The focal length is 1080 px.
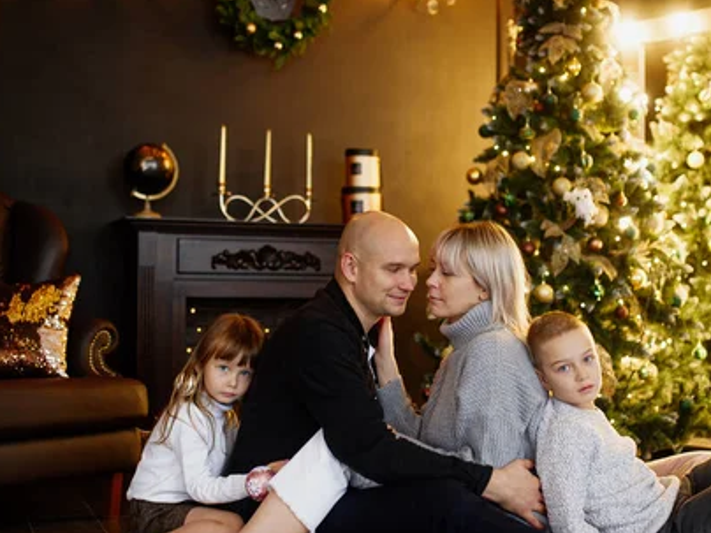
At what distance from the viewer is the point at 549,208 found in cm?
471

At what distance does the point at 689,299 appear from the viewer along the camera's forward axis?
5268mm

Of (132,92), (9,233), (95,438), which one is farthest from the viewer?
(132,92)

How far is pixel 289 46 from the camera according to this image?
560cm

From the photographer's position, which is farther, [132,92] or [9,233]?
[132,92]

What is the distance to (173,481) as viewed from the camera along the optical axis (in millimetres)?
3003

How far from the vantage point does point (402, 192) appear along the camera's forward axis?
19.8ft

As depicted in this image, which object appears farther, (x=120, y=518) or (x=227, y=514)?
(x=120, y=518)

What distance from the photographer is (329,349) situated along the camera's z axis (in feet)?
8.70

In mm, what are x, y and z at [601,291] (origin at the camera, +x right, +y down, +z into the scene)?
(1044, 105, 4557)

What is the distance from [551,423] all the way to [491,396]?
7.1 inches

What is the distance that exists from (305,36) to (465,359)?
10.6ft

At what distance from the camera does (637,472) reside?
263cm

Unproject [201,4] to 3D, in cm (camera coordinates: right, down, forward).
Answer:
(-79, -134, 558)

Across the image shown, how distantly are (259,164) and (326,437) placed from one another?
10.7 feet

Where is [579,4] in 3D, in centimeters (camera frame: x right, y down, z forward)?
(100, -116, 478)

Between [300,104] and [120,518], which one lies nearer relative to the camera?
[120,518]

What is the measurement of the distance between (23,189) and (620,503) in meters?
3.58

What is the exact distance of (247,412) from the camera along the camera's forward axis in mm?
2829

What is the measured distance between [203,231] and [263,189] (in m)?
0.67

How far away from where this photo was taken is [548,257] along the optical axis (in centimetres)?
470

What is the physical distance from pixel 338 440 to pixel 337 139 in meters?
3.48

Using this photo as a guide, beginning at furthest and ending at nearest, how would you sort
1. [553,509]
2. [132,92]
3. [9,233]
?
[132,92]
[9,233]
[553,509]
